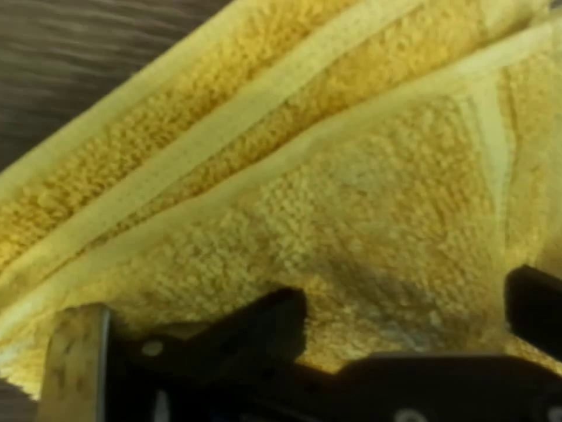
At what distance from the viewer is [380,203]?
0.116 metres

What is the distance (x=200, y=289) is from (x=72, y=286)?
31mm

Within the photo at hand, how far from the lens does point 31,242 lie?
10.6 cm

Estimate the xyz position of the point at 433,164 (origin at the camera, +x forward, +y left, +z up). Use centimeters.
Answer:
(11.3, -4.1, 1.3)

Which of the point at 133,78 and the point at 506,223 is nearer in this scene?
the point at 133,78

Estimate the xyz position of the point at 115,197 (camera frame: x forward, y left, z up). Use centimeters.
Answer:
(10.4, 3.9, 0.3)

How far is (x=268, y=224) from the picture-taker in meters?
0.113

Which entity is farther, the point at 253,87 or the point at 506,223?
the point at 506,223

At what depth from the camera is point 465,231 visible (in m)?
0.120

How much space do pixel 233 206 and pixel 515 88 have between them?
8.1cm

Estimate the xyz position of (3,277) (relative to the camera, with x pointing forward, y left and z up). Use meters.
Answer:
(0.107, 0.065, -0.016)

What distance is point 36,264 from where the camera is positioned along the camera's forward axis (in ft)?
0.352

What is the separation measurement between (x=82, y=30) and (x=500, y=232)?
12.0 cm

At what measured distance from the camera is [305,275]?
0.407 feet

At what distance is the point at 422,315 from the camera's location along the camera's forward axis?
0.130m

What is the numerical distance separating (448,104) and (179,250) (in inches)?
3.08

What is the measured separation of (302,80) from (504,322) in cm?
9.6

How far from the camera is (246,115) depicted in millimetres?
102

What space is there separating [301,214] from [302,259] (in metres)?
0.014

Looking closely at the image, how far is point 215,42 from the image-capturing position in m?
0.096

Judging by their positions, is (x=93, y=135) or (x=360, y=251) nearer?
(x=93, y=135)
